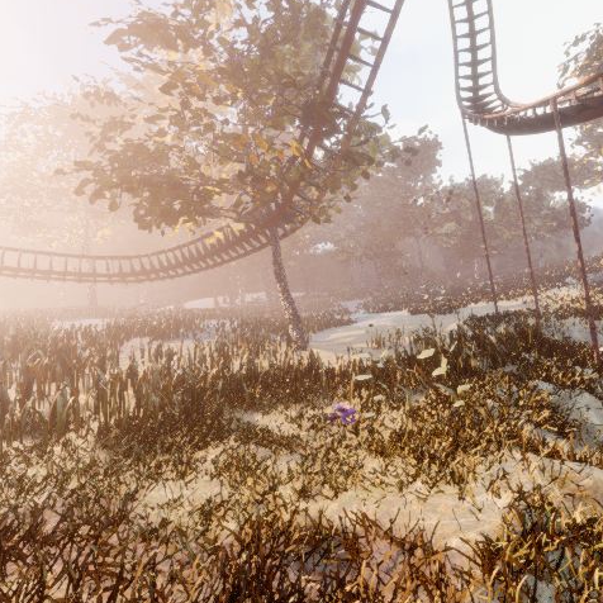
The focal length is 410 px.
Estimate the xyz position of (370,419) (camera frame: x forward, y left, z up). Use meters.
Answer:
(10.36, -1.81, -3.02)

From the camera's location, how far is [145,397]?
11.5 metres

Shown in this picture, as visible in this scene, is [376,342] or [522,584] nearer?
[522,584]

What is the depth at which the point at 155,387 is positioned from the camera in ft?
41.2

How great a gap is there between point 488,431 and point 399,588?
13.5 ft

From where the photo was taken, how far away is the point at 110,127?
21.2 metres

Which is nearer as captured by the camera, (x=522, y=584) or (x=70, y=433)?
(x=522, y=584)

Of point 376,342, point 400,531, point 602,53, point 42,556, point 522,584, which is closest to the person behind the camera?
point 522,584

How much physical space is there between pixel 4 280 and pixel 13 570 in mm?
72698

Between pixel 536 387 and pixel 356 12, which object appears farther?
pixel 356 12

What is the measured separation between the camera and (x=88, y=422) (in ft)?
33.6

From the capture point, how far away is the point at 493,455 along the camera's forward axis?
6381 mm

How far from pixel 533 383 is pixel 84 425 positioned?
35.2 ft

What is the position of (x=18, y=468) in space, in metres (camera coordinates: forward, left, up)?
(7.77, 4.92, -2.91)

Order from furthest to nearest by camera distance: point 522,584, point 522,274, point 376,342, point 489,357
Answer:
point 522,274 → point 376,342 → point 489,357 → point 522,584

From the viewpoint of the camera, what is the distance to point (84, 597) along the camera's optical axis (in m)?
4.34

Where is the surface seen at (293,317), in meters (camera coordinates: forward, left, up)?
(22.41, 0.35, -0.83)

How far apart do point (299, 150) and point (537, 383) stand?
1238 cm

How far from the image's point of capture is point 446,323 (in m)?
25.5

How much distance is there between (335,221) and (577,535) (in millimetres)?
74741

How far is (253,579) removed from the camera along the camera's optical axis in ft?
13.6

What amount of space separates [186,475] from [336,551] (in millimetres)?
3150

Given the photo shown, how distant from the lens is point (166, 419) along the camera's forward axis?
9098 millimetres
